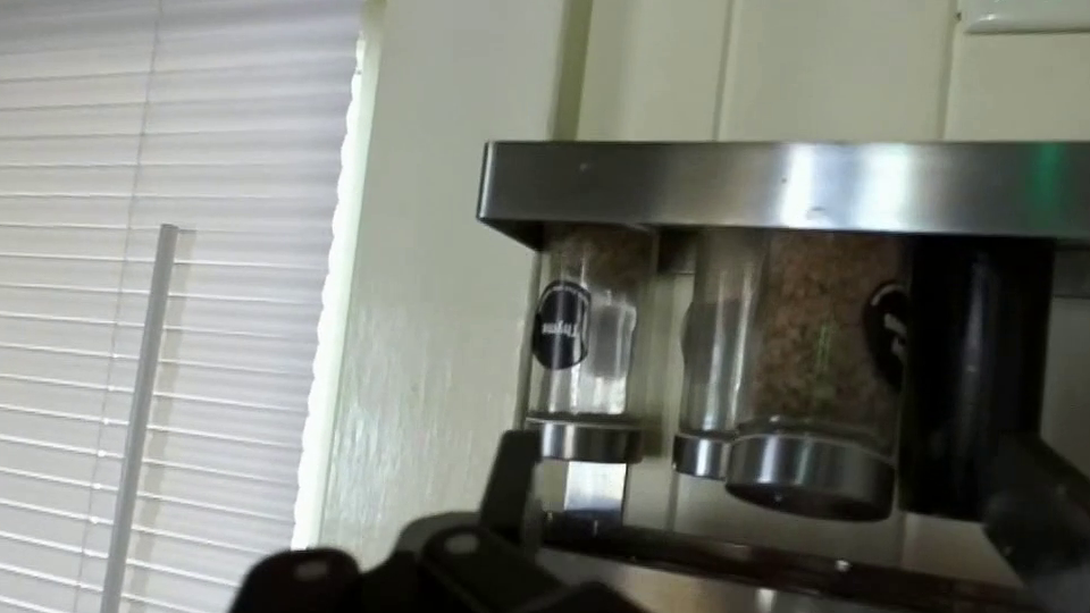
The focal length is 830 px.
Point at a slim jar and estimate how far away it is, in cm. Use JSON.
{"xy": [717, 344], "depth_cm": 27.7}
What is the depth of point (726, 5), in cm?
33.8
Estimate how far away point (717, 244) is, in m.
0.278
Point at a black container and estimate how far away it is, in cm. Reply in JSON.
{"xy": [974, 332], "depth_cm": 24.0}
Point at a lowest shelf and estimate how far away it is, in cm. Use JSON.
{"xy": [689, 191], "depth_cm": 24.4}
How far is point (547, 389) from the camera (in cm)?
30.0
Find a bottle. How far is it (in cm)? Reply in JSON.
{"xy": [826, 344], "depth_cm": 22.7}
